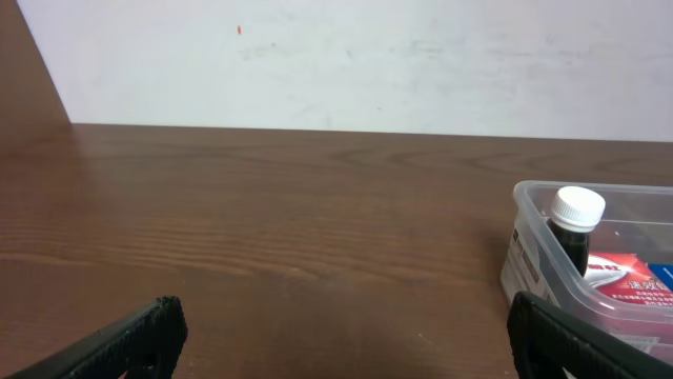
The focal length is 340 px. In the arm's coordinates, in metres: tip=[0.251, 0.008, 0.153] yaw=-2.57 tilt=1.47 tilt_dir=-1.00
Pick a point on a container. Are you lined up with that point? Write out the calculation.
Container: at (634, 230)
Spot straight below the gripper: below the picture
Gap right in the picture: about 0.263 m
Gap up in the picture: about 0.170 m
Picture right, in the arm's axes = (cos(yaw), sin(yaw)) = (cos(-2.57), sin(-2.57)) = (-0.841, -0.541)
Picture up, in the arm's axes = (-sin(yaw), cos(yaw)) = (0.541, -0.841)
Move = gap right * picture right + gap up * picture up = 0.263 * (-0.841, -0.541) + 0.170 * (0.541, -0.841) = (-0.129, -0.285) m
Goal = tip + move = (0.251, 0.008) + (-0.129, -0.285) = (0.122, -0.277) m
Distance to move = sqrt((-0.129)^2 + (-0.285)^2) = 0.313 m
Lined up (within 0.02 m)? 0.313 >= 0.02, so no
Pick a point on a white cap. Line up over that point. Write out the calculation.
White cap: at (578, 204)
Spot straight below the gripper: below the picture
Gap right in the picture: about 0.164 m
Gap up in the picture: about 0.125 m
Picture right, in the arm's axes = (cos(yaw), sin(yaw)) = (cos(-2.57), sin(-2.57)) = (-0.841, -0.541)
Picture up, in the arm's axes = (-sin(yaw), cos(yaw)) = (0.541, -0.841)
Move = gap right * picture right + gap up * picture up = 0.164 * (-0.841, -0.541) + 0.125 * (0.541, -0.841) = (-0.070, -0.194) m
Goal = tip + move = (0.251, 0.008) + (-0.070, -0.194) = (0.181, -0.186) m
Distance to move = sqrt((-0.070)^2 + (-0.194)^2) = 0.206 m
Lined up to begin with (within 0.02 m)? 0.206 >= 0.02, so no
